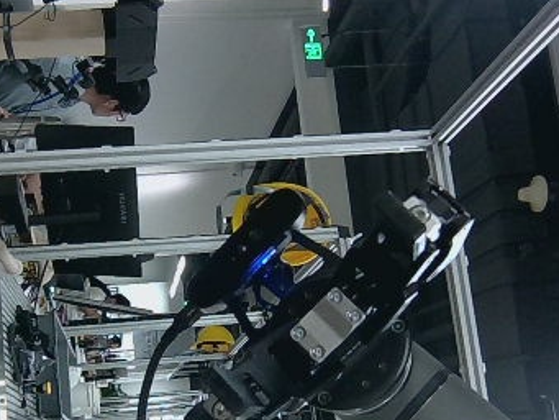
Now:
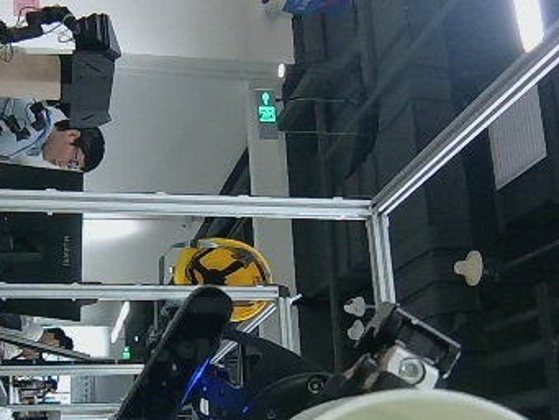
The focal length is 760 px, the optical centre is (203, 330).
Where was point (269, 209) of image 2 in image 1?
[322, 148]
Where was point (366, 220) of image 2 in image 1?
[426, 151]
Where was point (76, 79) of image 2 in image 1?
[119, 32]
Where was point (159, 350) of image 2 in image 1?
moved
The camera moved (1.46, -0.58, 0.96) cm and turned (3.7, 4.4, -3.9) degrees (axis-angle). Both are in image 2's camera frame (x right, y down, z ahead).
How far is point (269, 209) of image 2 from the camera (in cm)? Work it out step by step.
Same point in image 1: (322, 148)
Lens distortion: small
With the camera's turn undone = (322, 148) rotated by (-3.7, -4.4, 3.9) degrees = (272, 207)
Disparity in x = 272 - 269 = 3 px, too small to triangulate
Estimated depth ≈ 140.1 cm
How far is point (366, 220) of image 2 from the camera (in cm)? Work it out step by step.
Same point in image 1: (426, 151)
Lens distortion: small
With the camera's turn undone = (426, 151) rotated by (-3.7, -4.4, 3.9) degrees = (371, 218)
Disparity in x = 371 - 366 = 5 px, too small to triangulate
Estimated depth ≈ 144.1 cm
